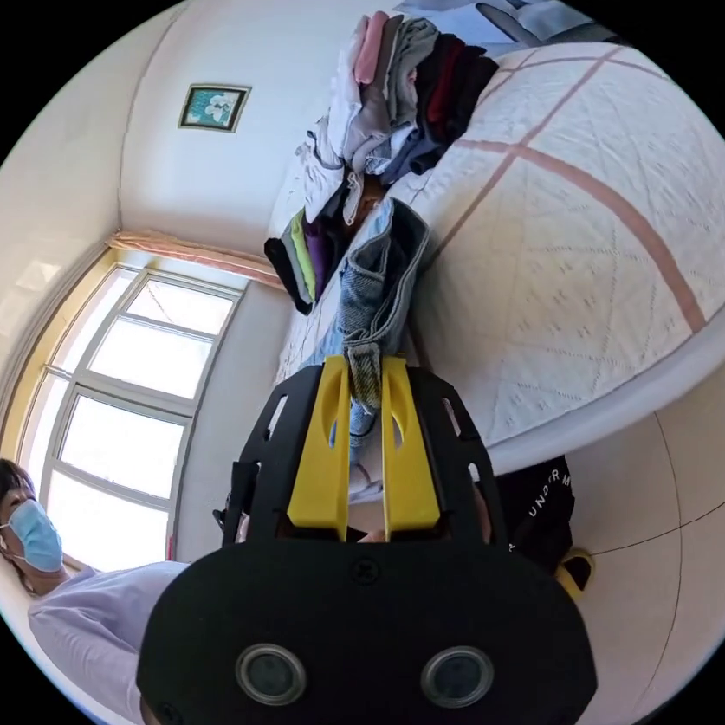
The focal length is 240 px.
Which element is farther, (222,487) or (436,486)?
(222,487)

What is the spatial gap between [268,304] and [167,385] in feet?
3.48

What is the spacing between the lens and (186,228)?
181.2cm

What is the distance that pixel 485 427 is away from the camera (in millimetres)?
181

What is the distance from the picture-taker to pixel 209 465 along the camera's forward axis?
126.1cm

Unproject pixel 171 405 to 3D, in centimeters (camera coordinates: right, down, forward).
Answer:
(-138.3, 27.1, 143.7)

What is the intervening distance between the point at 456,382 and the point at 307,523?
16.9 cm

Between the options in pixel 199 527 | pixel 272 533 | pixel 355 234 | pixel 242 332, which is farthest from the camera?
pixel 242 332

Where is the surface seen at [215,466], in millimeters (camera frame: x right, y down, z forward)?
(-928, 619, 1270)

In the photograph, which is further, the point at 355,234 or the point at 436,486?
the point at 355,234

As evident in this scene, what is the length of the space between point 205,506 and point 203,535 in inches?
7.30

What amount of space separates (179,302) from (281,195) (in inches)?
52.23

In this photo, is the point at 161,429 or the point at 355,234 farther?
the point at 161,429

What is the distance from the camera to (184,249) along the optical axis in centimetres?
174.7

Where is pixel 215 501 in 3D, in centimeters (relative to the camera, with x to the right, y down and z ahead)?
(-90.4, 80.5, 116.3)

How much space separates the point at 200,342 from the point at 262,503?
2.20 meters

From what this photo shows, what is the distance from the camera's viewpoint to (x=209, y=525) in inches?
42.30

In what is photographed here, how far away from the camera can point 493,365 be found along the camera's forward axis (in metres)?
0.17

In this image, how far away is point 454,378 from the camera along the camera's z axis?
0.20 m

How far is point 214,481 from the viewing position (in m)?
1.22

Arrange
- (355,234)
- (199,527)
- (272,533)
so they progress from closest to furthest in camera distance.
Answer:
(272,533), (355,234), (199,527)

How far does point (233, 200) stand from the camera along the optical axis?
68.50 inches

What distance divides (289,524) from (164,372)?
6.980 ft
